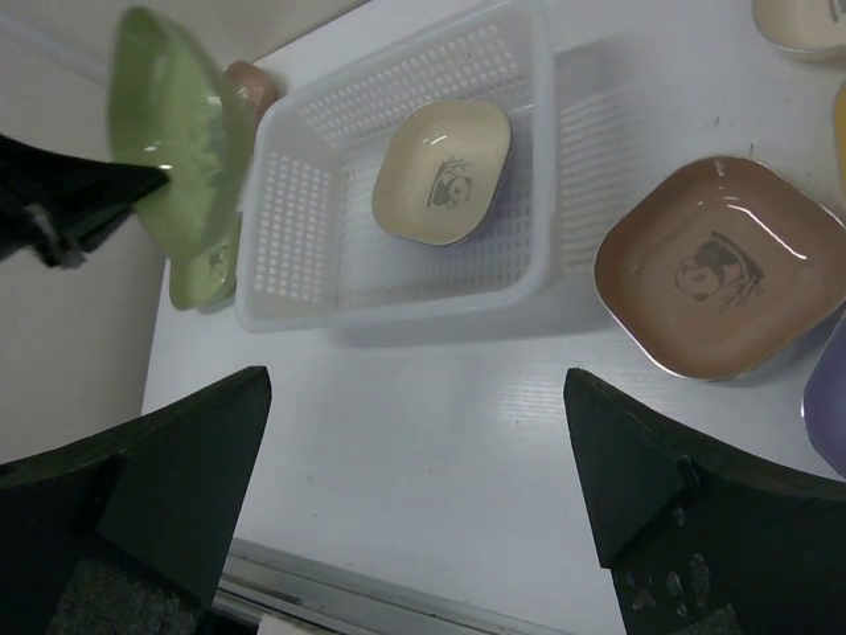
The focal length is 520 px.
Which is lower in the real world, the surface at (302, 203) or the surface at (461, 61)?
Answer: It's the surface at (302, 203).
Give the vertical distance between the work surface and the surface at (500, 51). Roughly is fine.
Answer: It's 7 centimeters up.
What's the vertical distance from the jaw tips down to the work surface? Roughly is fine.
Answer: I'd estimate 30 centimeters.
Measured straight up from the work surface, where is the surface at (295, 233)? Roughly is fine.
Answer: It's 5 centimeters up.
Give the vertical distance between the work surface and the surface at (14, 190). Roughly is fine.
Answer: Its height is 32 centimeters.
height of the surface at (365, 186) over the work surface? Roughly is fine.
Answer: Its height is 0 centimeters.
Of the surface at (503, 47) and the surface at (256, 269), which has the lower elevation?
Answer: The surface at (503, 47) is lower.
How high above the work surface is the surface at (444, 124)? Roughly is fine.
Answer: It's 3 centimeters up.
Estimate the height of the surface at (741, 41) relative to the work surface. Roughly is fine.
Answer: Its height is 0 centimeters.
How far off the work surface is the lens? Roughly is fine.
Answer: The camera is at 42 centimeters.
